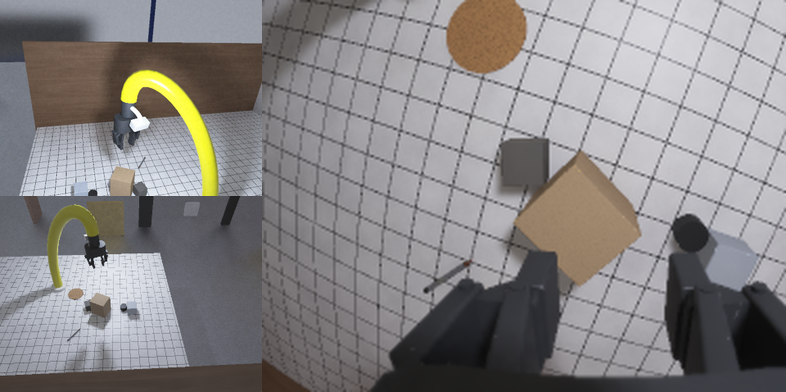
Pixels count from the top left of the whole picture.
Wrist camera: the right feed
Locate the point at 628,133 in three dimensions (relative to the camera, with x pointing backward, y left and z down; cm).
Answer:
(-37.2, -10.9, -6.8)

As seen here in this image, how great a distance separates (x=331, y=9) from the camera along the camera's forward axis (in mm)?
410

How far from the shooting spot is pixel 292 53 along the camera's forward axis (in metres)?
0.44

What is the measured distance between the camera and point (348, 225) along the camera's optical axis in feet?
1.57

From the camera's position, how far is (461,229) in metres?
0.44

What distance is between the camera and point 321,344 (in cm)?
56.7

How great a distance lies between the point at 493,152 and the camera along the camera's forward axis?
1.342ft

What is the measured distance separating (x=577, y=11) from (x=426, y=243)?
0.33m

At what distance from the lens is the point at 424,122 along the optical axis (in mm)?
418

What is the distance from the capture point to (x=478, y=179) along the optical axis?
42.1 cm

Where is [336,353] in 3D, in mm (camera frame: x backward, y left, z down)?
(-563, 353, 267)

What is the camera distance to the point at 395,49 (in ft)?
1.33

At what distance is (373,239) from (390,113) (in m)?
0.17

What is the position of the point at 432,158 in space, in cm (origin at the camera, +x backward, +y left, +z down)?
(-42.7, 11.0, -4.4)

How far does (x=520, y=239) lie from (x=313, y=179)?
31.9 cm
